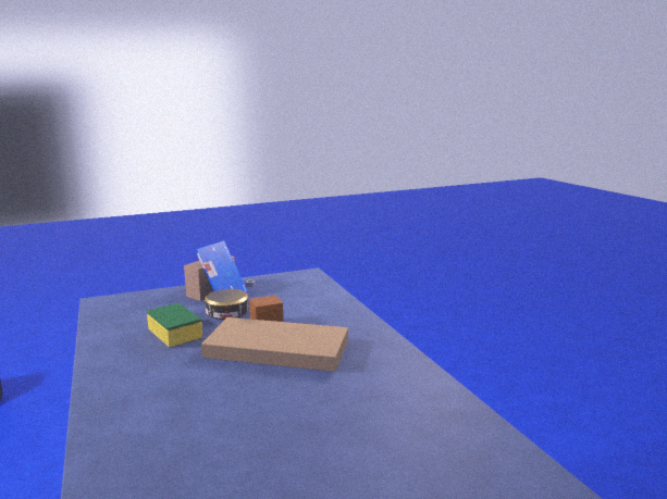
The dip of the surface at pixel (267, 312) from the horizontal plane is 90°.
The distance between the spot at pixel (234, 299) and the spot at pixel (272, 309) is 3.9 inches.
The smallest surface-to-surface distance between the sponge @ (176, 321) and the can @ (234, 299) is 2.0 inches.
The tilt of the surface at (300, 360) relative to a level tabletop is 90°.
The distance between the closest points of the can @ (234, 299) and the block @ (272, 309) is 1.2 inches.
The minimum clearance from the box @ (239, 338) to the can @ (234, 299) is 1.8 inches.
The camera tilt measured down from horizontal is 16°.
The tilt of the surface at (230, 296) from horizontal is 1°.
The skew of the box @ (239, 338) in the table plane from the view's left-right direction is 11°.
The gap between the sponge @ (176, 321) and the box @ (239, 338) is 1.2 inches.
